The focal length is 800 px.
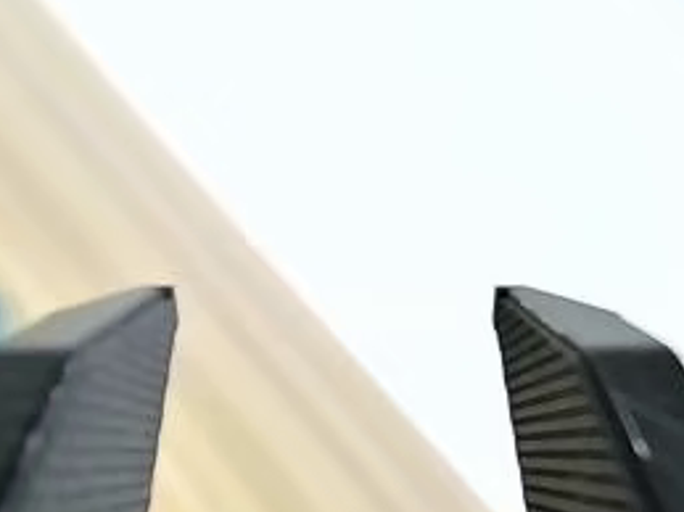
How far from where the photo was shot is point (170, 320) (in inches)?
3.95

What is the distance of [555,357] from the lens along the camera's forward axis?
0.256 feet

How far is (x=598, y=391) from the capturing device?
2.77 inches

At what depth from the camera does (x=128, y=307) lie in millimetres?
88

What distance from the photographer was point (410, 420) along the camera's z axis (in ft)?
2.253

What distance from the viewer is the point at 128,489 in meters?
0.086

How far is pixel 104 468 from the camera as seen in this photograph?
7.8 centimetres

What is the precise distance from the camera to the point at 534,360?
3.32 inches

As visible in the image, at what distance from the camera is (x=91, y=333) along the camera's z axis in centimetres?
7.5
